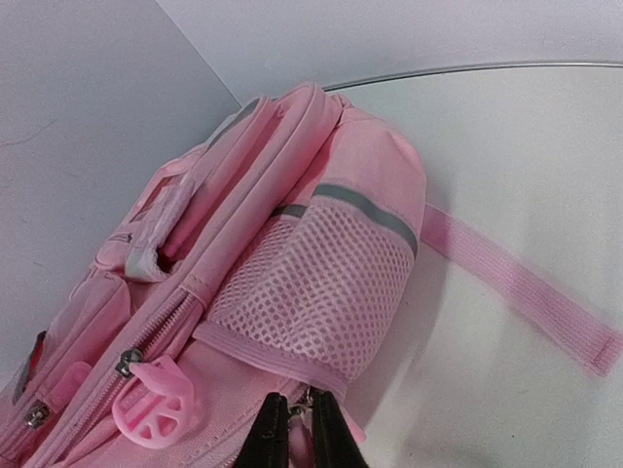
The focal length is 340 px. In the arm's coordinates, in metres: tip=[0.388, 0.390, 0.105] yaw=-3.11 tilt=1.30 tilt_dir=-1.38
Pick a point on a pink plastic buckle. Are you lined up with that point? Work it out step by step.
Pink plastic buckle: at (152, 411)
Where the gripper would land if lowered vertically: (311, 402)
Error right in the picture ≈ -0.060 m
Error up in the picture ≈ -0.002 m
Picture right, in the arm's axes = (cos(yaw), sin(yaw)) = (cos(-3.11), sin(-3.11)) = (-1.000, -0.032)
Picture up, in the arm's axes = (-sin(yaw), cos(yaw)) = (0.032, -1.000)
Move = error right × picture right + error up × picture up = -0.060 × (-1.000, -0.032) + (-0.002) × (0.032, -1.000) = (0.060, 0.004) m
Target = tip + move = (0.388, 0.390) + (0.060, 0.004) = (0.448, 0.394) m
Distance to move = √(0.060² + 0.004²) = 0.060 m
Lined up (within 0.02 m)? 0.060 ≥ 0.02, so no
